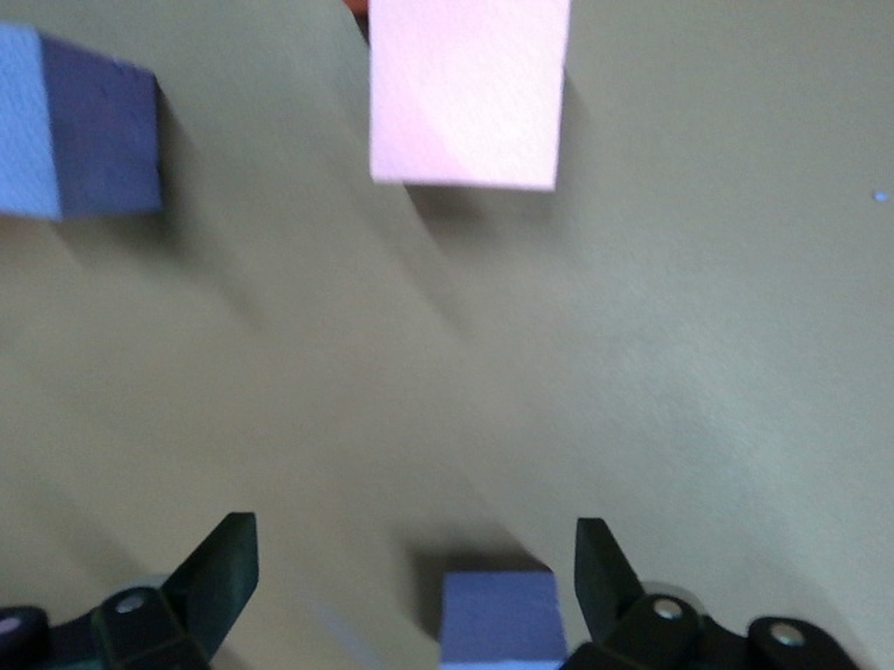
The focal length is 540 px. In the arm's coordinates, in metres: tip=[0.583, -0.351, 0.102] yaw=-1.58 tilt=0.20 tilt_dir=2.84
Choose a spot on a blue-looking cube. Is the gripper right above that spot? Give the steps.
Blue-looking cube: at (78, 124)
Going straight down, the gripper lands at: (442, 407)
Gap right in the picture ≈ -0.125 m
Gap up in the picture ≈ 0.129 m
Picture right, in the arm's axes = (cos(yaw), sin(yaw)) = (cos(-1.58), sin(-1.58)) = (-0.009, -1.000)
Picture up, in the arm's axes = (-sin(yaw), cos(yaw)) = (1.000, -0.009)
Move = gap right * picture right + gap up * picture up = -0.125 * (-0.009, -1.000) + 0.129 * (1.000, -0.009) = (0.130, 0.124) m
Target = tip + move = (0.583, -0.351) + (0.130, 0.124) = (0.713, -0.227) m
Length of the move = sqrt(0.130^2 + 0.124^2) = 0.180 m
Lined up (within 0.02 m)? 0.180 >= 0.02, so no
